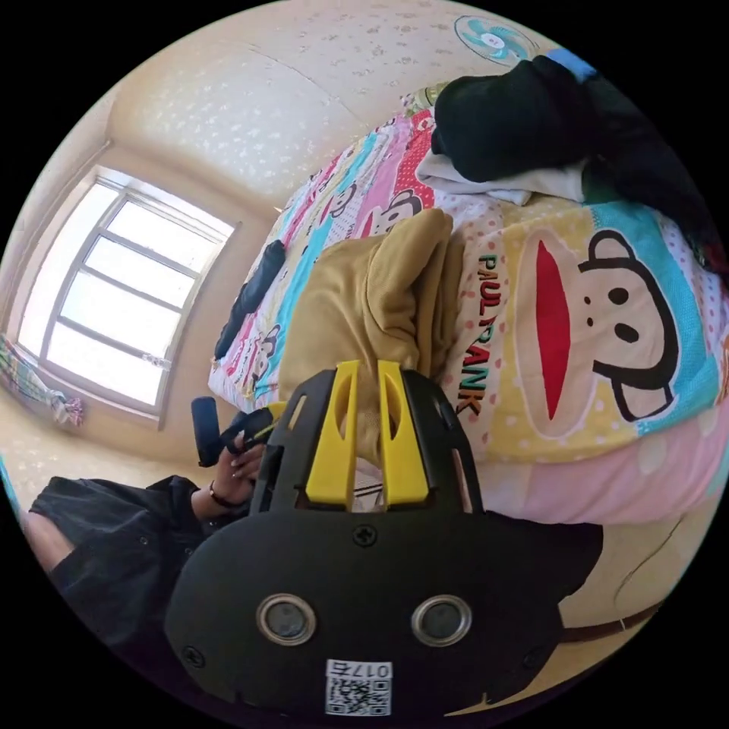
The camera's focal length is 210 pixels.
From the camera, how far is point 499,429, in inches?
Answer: Roughly 6.6in.
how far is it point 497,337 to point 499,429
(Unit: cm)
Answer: Around 8.9cm.
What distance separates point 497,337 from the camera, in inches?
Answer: 7.3in from the camera.
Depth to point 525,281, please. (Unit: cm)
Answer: Approximately 17.5cm.
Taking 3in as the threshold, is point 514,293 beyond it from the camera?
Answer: yes
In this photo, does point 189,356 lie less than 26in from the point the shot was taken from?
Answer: no
